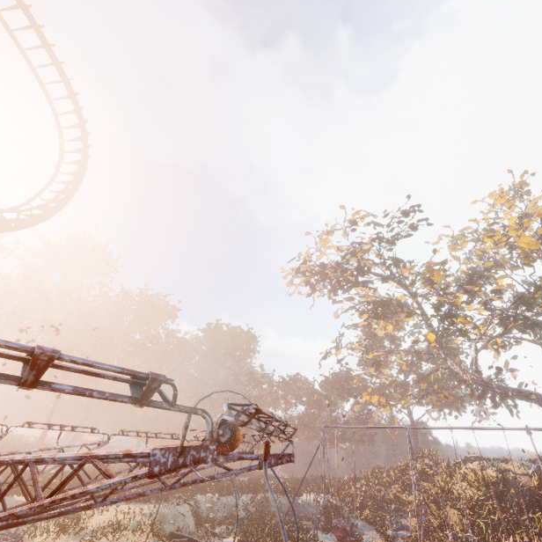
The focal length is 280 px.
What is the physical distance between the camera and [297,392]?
65332 millimetres

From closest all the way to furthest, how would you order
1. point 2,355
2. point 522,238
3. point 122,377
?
point 2,355, point 122,377, point 522,238

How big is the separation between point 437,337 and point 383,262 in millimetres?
10617

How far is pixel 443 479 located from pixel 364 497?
7.30 metres

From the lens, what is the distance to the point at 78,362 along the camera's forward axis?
126cm

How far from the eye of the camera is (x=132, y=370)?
1.41 m

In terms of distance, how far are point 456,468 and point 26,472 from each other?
3819 centimetres

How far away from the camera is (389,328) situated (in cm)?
3086

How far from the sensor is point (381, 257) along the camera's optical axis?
26.6 meters

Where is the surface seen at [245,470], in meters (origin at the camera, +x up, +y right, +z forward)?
(-2.39, -0.31, 3.34)

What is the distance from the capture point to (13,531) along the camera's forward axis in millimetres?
12307

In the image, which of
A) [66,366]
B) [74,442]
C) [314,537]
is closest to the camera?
[66,366]

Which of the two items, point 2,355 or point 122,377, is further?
point 122,377

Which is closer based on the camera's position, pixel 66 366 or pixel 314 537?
pixel 66 366

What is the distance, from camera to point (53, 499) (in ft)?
6.75

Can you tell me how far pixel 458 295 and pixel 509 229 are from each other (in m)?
9.76

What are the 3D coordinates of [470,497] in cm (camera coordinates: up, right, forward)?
(-1525, 1340, 1878)

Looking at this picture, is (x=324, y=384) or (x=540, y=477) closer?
(x=540, y=477)

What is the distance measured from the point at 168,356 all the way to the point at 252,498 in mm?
47939

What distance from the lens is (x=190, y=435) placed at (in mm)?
59482

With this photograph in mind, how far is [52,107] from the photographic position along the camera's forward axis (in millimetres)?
18518

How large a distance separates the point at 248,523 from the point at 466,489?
52.2ft

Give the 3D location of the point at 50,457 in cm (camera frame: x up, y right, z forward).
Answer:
(-154, -181, 230)
